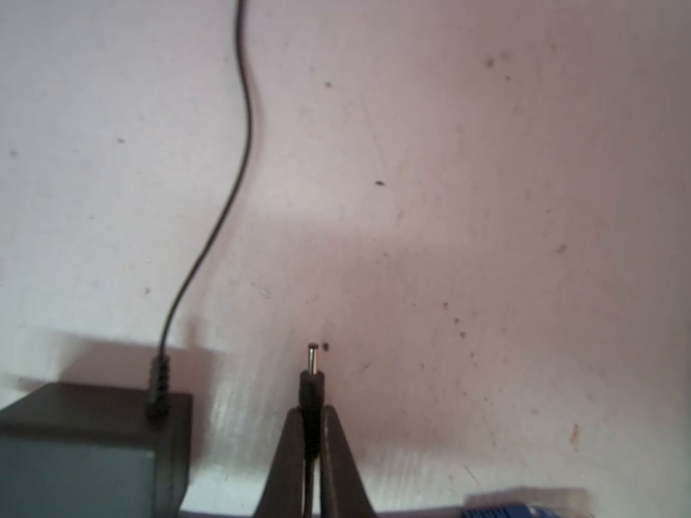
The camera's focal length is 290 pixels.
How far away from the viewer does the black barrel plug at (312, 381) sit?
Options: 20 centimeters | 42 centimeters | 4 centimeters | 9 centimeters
9 centimeters
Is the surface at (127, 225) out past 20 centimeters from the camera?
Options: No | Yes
No
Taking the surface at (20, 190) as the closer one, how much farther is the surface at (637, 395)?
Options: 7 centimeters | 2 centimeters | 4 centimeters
4 centimeters
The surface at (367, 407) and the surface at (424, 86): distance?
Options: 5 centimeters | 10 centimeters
10 centimeters
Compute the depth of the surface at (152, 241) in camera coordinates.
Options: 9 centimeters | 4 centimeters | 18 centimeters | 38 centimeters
9 centimeters
